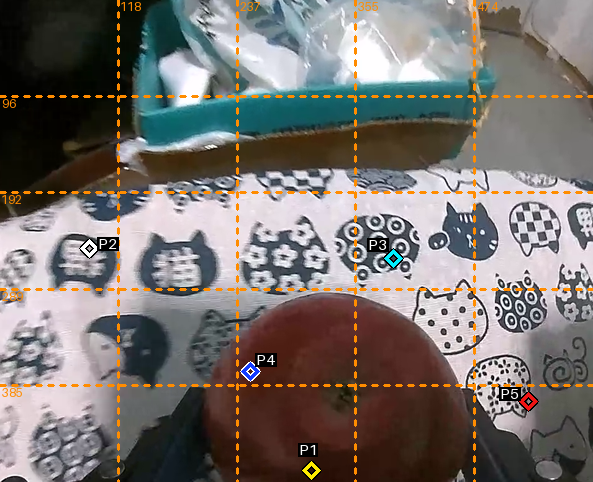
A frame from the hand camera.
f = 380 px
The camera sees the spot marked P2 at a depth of 17.2 centimeters.
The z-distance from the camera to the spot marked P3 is 18.3 centimeters.
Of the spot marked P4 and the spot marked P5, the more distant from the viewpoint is the spot marked P5.
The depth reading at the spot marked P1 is 6.9 centimeters.
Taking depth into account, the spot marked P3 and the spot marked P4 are 11.8 centimeters apart.
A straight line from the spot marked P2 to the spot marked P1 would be 15.5 centimeters long.
